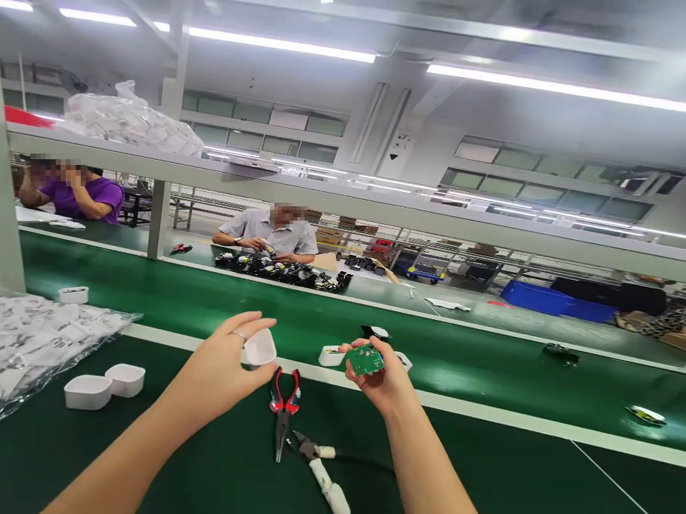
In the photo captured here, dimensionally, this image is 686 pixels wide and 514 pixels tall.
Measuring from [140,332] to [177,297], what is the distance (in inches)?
16.52

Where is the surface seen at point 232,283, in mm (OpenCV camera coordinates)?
(-421, 134, 841)

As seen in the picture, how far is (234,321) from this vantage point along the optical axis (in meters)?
0.22

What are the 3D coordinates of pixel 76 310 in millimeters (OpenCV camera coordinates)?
(-489, 132, 355)

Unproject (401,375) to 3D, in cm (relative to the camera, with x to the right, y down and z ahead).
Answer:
(6.5, 18.4, 29.9)

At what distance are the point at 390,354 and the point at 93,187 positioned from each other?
172.5cm

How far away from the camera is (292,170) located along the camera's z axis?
12.726 feet

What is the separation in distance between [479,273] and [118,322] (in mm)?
7557

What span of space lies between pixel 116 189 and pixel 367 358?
1.73 m

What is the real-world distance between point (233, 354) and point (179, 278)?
2.799 feet

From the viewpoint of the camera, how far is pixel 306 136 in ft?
16.89

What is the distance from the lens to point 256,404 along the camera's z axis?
46.6 cm

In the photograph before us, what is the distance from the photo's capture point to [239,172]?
343mm

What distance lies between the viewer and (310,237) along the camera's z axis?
1.37 m

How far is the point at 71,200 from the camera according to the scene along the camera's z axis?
107.9 centimetres

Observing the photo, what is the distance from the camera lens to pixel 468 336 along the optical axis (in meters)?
0.90

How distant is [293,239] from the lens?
4.226 feet
